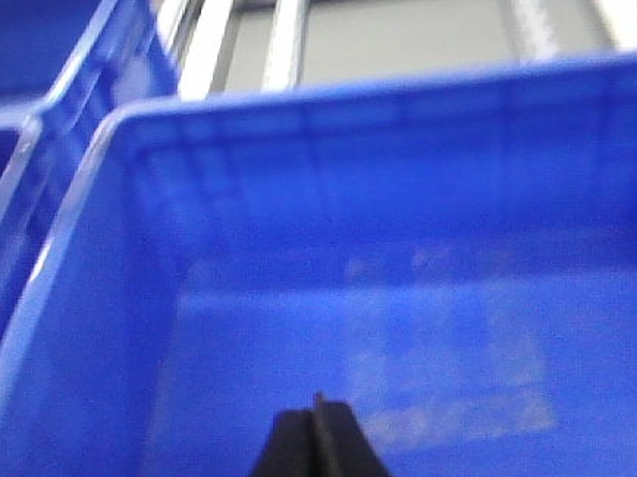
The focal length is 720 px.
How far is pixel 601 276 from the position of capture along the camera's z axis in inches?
20.86

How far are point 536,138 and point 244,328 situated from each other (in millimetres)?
256

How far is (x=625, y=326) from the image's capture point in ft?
1.630

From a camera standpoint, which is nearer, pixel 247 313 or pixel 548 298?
pixel 548 298

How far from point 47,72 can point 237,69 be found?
221mm

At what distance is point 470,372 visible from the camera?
19.49 inches

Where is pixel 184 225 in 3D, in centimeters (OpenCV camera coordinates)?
(-10.9, -1.1, 58.2)

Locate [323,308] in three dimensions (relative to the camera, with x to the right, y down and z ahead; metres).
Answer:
(0.004, 0.055, 0.555)

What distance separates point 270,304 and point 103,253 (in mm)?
151

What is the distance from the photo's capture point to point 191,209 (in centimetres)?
57.0

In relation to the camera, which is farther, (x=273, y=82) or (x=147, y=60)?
(x=273, y=82)

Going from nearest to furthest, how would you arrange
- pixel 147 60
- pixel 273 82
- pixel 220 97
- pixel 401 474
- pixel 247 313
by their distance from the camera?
pixel 401 474, pixel 220 97, pixel 247 313, pixel 147 60, pixel 273 82

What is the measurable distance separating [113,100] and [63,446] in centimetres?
34.3

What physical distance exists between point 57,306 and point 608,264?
0.385 meters

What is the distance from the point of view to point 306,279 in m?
0.579

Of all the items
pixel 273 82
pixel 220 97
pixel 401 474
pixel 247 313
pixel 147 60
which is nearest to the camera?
pixel 401 474

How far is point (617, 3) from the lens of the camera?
0.769 metres

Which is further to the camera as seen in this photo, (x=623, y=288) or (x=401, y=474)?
(x=623, y=288)

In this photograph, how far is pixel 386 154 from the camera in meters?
0.521

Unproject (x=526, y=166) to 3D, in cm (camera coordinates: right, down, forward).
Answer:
(14.9, -5.1, 52.1)

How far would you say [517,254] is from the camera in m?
0.558

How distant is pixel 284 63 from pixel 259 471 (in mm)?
784

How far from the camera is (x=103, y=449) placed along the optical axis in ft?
1.418
